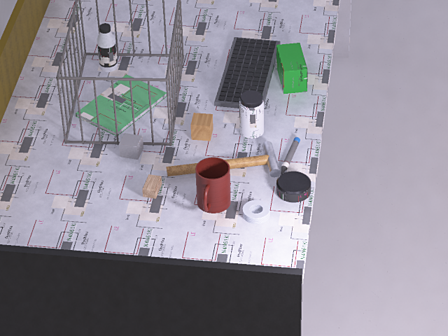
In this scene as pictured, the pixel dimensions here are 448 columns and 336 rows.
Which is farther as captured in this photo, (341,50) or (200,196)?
(341,50)

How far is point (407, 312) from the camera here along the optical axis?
397.7 cm

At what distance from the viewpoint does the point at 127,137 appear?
3569 millimetres

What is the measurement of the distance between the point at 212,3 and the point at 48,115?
0.664 meters

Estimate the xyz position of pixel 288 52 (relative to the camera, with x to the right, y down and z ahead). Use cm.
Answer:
(17.3, -31.0, 377.6)

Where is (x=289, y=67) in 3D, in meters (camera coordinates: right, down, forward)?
(0.173, -0.265, 3.724)

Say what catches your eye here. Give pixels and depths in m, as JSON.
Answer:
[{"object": "jar", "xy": [251, 114], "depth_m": 3.562}, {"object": "block", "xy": [152, 186], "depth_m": 3.448}]

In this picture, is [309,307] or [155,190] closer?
[155,190]

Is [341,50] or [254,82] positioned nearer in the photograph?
[254,82]

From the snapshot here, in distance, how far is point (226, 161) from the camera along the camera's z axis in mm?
3518

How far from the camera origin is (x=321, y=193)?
4364 millimetres

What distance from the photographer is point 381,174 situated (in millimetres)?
4425

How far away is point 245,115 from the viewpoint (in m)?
3.571

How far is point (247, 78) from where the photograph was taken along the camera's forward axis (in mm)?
3787

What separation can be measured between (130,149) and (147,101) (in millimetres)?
223

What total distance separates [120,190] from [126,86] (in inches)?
16.00

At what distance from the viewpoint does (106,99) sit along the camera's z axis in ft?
12.275

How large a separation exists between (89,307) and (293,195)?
58.0 cm
